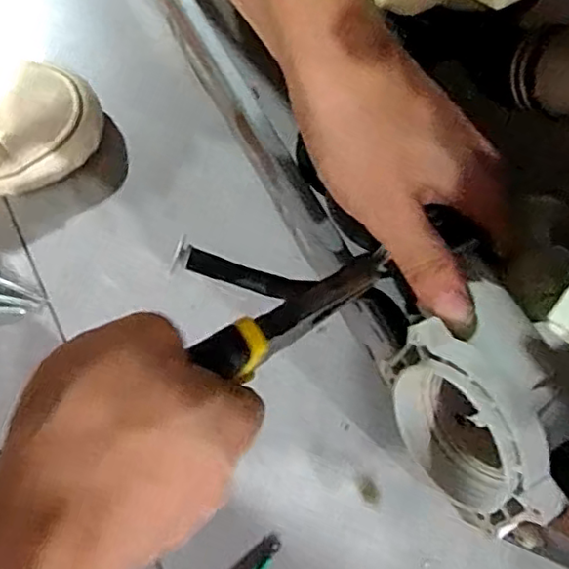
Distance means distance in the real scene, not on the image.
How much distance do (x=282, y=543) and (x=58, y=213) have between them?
26.5 centimetres

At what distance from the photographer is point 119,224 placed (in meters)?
0.439

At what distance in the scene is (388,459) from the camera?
39.6cm

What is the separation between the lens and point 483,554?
38.0 centimetres

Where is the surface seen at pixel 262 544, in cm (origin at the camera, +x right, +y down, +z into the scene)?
(-1.4, 15.9, 38.6)

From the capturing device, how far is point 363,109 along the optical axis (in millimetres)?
224

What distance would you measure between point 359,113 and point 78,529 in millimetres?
159

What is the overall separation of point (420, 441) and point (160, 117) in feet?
0.981

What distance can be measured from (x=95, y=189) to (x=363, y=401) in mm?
236

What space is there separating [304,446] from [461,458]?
0.149m

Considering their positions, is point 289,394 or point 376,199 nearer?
point 376,199

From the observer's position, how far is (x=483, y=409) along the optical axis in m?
0.222

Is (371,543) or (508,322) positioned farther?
(371,543)

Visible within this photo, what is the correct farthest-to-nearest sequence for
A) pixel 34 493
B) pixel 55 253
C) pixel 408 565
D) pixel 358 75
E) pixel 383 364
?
pixel 55 253
pixel 408 565
pixel 383 364
pixel 358 75
pixel 34 493

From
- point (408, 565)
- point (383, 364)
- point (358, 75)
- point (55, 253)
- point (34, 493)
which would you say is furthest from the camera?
point (55, 253)

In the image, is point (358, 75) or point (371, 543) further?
point (371, 543)

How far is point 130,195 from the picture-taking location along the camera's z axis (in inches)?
17.42

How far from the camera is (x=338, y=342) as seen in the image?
414 millimetres

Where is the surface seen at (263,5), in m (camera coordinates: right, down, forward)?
(-0.008, -0.099, 0.225)

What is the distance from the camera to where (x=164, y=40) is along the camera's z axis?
1.559 feet

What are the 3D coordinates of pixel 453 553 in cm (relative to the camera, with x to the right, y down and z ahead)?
(10.2, 16.2, 38.1)

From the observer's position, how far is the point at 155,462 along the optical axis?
17.7 cm

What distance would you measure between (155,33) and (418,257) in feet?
1.086
